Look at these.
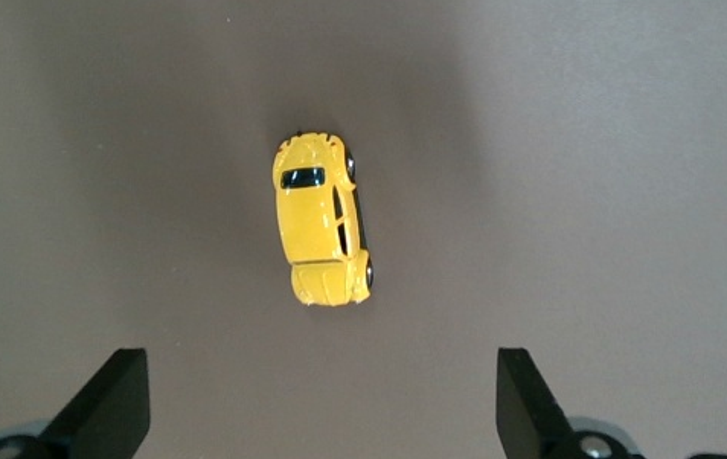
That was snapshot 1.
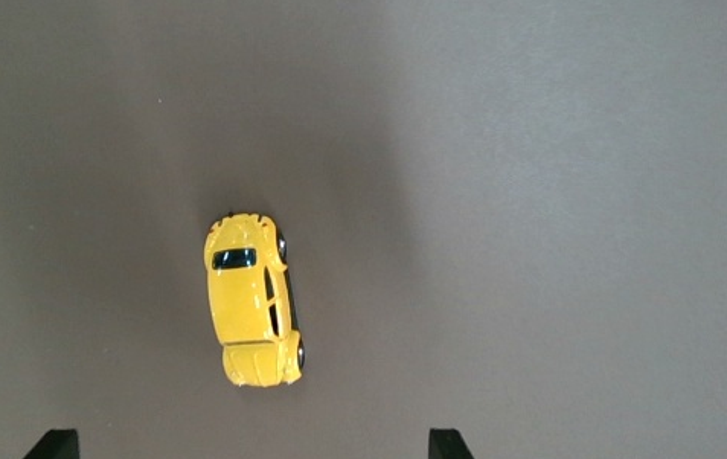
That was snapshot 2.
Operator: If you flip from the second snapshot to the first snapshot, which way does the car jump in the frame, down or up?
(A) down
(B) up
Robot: B
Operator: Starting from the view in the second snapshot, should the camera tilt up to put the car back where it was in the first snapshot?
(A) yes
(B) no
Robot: B
